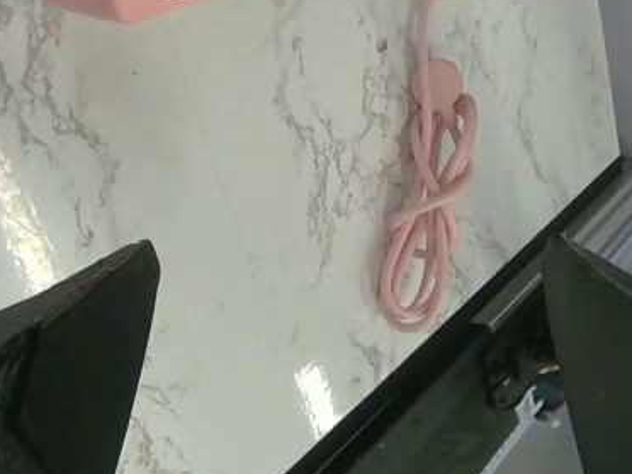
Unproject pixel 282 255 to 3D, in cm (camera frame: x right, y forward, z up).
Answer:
(-2.0, 42.1, -1.1)

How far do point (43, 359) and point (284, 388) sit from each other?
34.5cm

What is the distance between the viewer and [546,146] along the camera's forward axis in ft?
2.062

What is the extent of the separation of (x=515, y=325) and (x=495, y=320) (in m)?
0.027

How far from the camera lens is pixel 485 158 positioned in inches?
22.10

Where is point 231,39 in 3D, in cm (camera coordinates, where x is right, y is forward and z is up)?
(-4.8, 37.7, 11.3)

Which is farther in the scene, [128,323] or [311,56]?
[311,56]

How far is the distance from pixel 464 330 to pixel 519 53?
0.827 feet

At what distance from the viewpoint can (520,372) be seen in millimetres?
611

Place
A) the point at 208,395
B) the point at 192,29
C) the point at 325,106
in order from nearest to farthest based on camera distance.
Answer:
the point at 192,29, the point at 208,395, the point at 325,106

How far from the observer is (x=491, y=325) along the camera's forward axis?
0.583 metres

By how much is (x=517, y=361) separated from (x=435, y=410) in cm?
11.2

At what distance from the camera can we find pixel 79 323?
0.110m

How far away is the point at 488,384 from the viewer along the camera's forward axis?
584 millimetres

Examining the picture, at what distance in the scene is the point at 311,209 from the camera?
433mm

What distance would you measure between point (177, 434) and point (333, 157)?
192mm

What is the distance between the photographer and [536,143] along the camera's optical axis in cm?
61.5

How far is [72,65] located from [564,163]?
1.647ft

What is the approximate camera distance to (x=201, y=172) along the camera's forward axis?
0.375 meters

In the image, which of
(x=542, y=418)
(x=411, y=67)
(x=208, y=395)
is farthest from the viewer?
(x=542, y=418)

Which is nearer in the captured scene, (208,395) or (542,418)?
(208,395)

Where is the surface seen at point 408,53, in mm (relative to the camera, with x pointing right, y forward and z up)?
(68, 480, 136)

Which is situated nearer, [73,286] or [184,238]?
[73,286]
